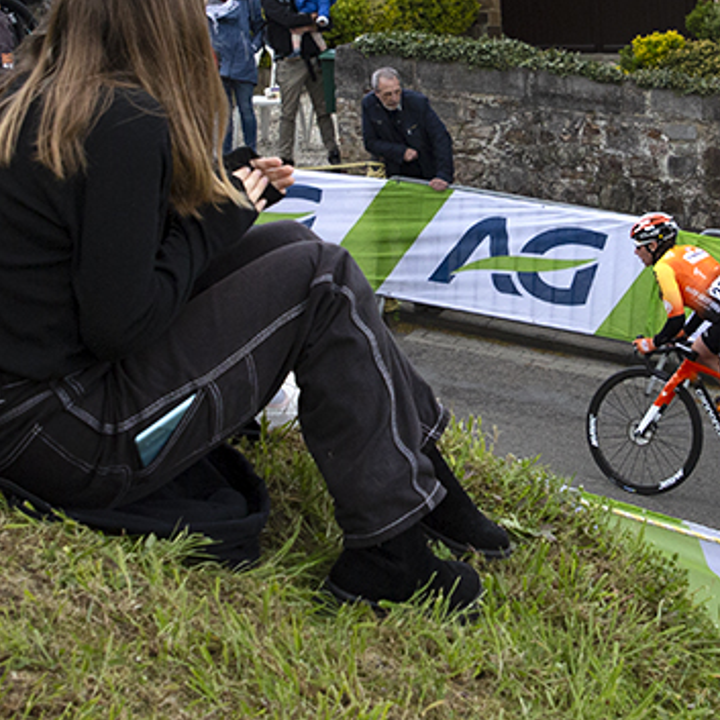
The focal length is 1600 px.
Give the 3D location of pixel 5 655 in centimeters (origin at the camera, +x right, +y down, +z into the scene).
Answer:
(-75, 62, 342)

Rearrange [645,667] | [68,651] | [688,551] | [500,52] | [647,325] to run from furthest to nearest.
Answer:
[500,52], [647,325], [688,551], [645,667], [68,651]

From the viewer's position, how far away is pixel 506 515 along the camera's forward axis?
15.8 ft

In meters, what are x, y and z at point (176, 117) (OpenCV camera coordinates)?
(-0.42, -0.56, 3.69)

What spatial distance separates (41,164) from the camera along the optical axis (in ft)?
11.7

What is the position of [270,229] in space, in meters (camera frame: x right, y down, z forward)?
(-0.22, -0.33, 4.01)

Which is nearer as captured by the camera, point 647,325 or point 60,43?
point 60,43

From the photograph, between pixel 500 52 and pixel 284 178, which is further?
pixel 500 52

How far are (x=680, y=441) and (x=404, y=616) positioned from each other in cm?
719

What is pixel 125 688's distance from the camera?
340cm

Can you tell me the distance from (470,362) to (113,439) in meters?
9.74

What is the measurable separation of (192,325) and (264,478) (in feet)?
3.15

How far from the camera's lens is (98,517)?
389 centimetres

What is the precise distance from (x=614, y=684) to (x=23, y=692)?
1458 mm

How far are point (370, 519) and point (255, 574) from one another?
15.6 inches

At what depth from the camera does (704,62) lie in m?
17.8

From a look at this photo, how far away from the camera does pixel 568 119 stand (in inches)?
591

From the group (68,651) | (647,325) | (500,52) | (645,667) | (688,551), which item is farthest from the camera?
(500,52)

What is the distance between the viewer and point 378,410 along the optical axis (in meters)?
3.79

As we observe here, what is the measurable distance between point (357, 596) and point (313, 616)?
126mm

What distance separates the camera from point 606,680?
395 cm

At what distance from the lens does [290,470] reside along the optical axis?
4744 mm

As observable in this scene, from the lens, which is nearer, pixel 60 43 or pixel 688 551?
pixel 60 43
